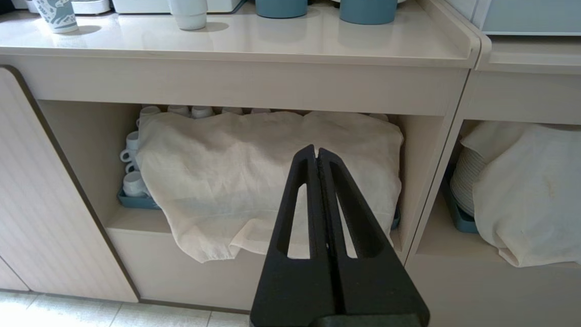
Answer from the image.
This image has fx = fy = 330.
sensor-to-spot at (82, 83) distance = 0.656 m
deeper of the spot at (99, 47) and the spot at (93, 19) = the spot at (93, 19)
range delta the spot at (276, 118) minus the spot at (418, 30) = 0.280 m
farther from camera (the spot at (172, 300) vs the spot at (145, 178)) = the spot at (172, 300)
